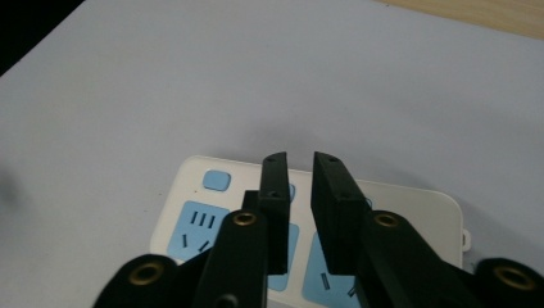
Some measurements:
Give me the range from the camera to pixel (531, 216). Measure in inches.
Roughly 5.8 inches from the viewpoint.
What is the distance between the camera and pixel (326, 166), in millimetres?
94 millimetres.
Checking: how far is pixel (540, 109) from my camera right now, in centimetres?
Close to 16.6 centimetres.
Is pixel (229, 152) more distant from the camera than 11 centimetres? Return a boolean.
true
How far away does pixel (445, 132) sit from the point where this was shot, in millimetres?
Maybe 176 millimetres.
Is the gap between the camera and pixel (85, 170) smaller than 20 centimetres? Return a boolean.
false
